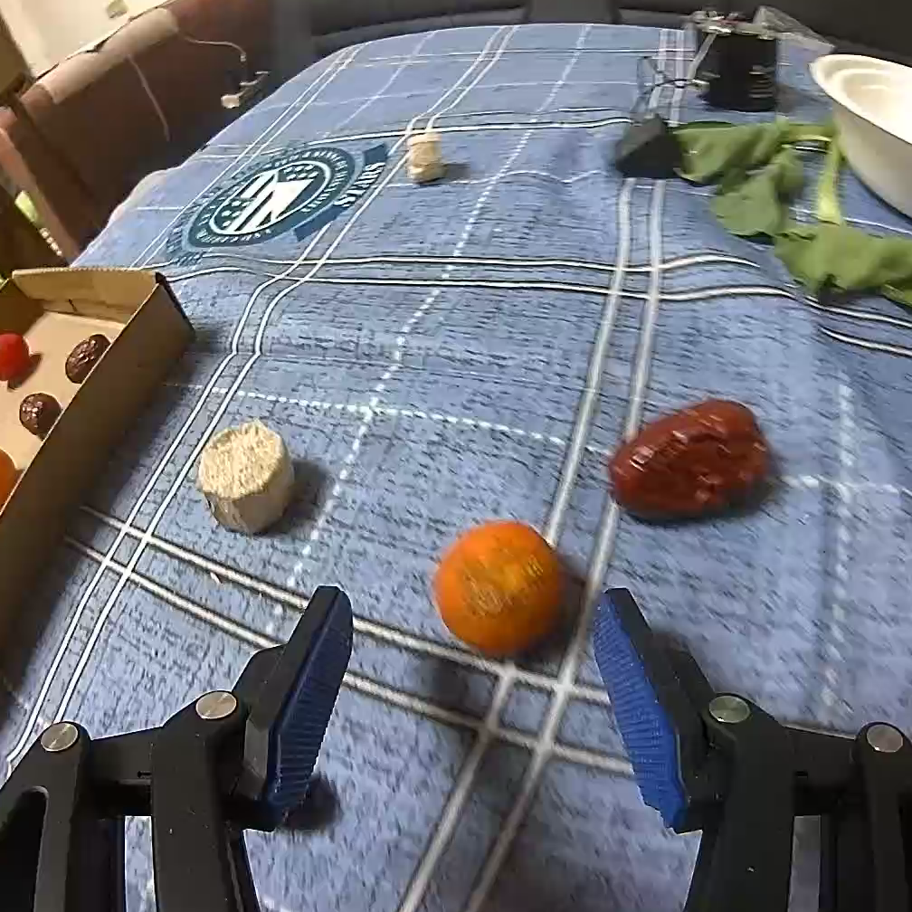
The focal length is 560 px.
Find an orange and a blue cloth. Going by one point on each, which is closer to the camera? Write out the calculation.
Orange: at (498, 580), depth ≈ 12.0 cm
Blue cloth: at (493, 396), depth ≈ 17.8 cm
Comparison: 12.0 < 17.8
Closer: orange
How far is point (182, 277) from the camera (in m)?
0.275
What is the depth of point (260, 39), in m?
1.204
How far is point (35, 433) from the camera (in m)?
0.216
